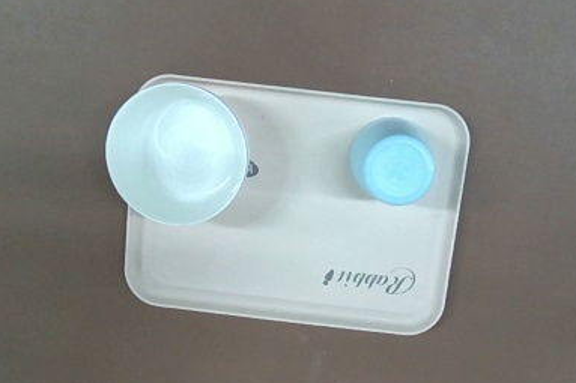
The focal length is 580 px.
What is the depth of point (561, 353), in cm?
56.7
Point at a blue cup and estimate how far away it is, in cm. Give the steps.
Pixel: (391, 158)
Opposite edges: (356, 180), (426, 145)
Size in pixels = √((426 - 356)² + (180 - 145)²) = 78 px
Real size ≈ 6.1 cm
Depth = focal length × real size / size in pixels = 580 × 6.1 / 78 = 45.4 cm
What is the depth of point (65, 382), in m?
0.59
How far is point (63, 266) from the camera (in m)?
0.57
